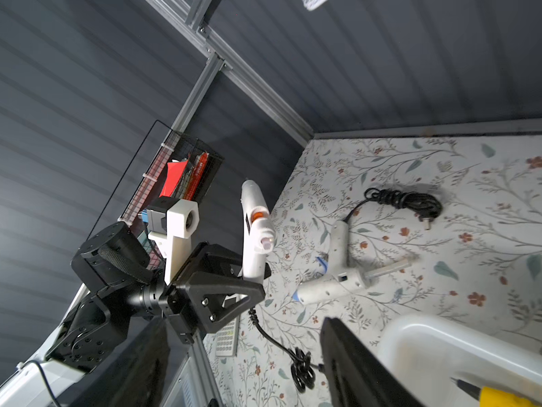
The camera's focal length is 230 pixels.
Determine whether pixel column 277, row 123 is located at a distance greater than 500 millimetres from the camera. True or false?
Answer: true
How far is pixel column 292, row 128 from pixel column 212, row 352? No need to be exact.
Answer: approximately 702 millimetres
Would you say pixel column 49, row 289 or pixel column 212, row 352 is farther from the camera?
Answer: pixel column 212, row 352
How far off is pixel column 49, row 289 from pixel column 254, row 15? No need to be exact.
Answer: approximately 780 millimetres
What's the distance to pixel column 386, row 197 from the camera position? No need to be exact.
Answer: approximately 464 millimetres
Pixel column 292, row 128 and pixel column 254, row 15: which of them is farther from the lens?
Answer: pixel column 292, row 128
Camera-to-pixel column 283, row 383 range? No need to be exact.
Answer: approximately 468 millimetres
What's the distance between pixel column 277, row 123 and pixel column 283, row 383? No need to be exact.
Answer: approximately 663 millimetres
